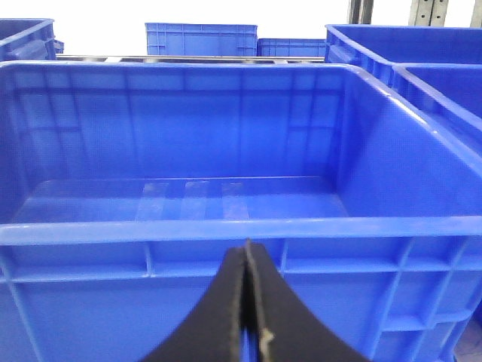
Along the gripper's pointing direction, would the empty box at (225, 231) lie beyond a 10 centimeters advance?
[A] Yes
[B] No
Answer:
B
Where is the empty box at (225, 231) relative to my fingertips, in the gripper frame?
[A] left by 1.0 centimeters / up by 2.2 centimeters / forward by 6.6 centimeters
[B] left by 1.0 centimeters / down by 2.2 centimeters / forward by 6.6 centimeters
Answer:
B
